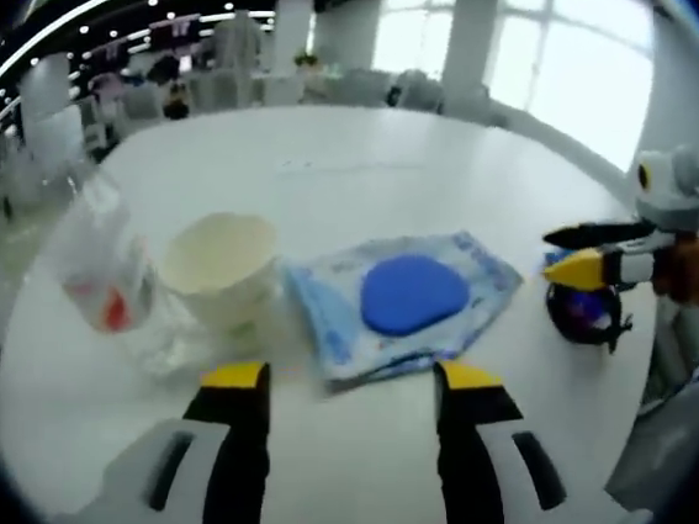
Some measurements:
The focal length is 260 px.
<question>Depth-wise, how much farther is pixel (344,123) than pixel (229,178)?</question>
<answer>8.3 inches.</answer>
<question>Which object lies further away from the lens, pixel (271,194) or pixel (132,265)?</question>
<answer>Pixel (271,194).</answer>
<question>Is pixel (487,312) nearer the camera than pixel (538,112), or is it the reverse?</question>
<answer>Pixel (487,312).</answer>
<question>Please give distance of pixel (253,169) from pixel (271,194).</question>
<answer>2.7 inches.</answer>
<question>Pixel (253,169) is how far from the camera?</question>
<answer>12.6 inches.</answer>
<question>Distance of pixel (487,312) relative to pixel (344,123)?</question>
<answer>18.7 inches.</answer>
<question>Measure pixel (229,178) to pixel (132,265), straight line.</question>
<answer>6.6 inches.</answer>
